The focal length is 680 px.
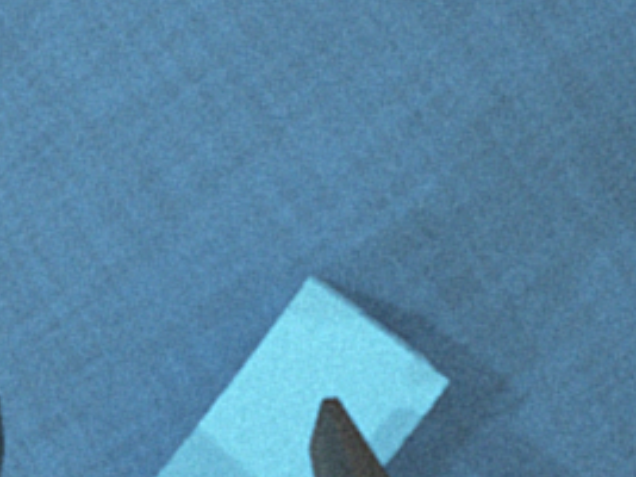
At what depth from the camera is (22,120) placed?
0.738 ft

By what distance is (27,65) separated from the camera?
0.741 ft

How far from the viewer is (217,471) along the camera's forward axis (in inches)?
6.60

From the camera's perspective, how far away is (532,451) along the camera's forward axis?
0.722ft

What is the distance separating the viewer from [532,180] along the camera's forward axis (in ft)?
0.731

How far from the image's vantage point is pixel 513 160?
0.223m

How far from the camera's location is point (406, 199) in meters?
0.223

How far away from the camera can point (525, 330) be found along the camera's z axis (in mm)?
221
